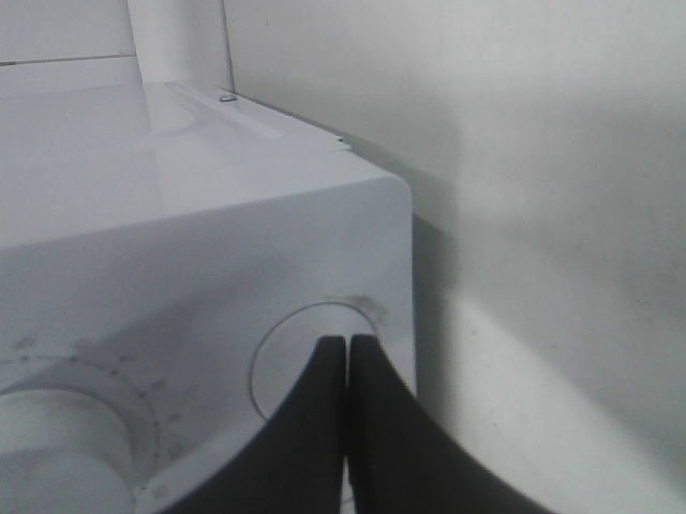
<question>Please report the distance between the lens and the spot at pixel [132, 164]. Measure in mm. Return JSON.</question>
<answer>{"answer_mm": 149}</answer>
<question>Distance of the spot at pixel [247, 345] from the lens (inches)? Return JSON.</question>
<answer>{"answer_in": 4.8}</answer>
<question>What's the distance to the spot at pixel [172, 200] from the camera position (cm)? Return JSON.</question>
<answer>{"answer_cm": 11.7}</answer>
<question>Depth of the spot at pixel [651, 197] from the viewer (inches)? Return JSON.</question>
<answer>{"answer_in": 3.6}</answer>
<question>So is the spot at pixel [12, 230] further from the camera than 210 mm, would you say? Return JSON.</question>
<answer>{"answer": false}</answer>
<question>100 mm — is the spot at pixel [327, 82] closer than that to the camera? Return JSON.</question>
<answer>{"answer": false}</answer>
